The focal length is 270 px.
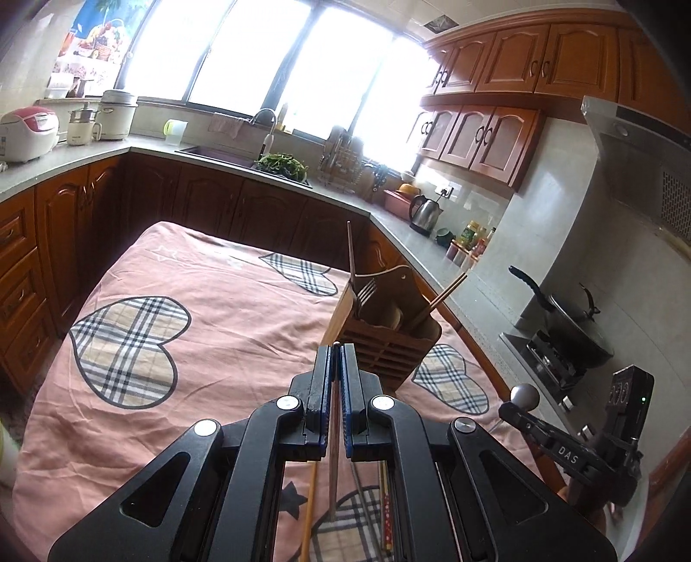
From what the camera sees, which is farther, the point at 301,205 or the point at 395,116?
the point at 395,116

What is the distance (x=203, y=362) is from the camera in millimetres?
311

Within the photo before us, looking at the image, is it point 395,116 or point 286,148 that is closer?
point 286,148

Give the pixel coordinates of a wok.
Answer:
[574,328]

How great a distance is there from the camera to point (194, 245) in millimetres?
542

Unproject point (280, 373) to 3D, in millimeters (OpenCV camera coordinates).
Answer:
(-73, 127, 359)

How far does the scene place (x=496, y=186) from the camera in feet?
3.653

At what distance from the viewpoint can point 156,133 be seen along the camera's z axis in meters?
1.378

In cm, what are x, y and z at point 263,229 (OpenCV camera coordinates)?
(-37.9, -29.4, 140.5)

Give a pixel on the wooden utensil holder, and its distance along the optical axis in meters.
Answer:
(384, 342), 0.359 meters

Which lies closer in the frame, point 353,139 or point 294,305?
point 294,305

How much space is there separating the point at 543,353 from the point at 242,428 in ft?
2.977

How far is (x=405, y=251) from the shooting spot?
3.486 feet

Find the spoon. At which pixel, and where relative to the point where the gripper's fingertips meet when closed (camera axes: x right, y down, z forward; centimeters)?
[524,394], offset (19.4, 7.6, 7.0)

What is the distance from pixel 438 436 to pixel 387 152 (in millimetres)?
2283

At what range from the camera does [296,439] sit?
6.6 cm

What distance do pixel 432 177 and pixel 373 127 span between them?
62.9cm

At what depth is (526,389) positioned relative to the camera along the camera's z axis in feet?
0.664

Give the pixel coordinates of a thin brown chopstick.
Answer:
(333, 475)

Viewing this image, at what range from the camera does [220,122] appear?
146.0cm

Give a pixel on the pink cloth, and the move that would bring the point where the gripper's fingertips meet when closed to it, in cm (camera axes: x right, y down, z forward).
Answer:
[207, 346], offset (-17.4, 5.2, 20.7)

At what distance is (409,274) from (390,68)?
2.170m
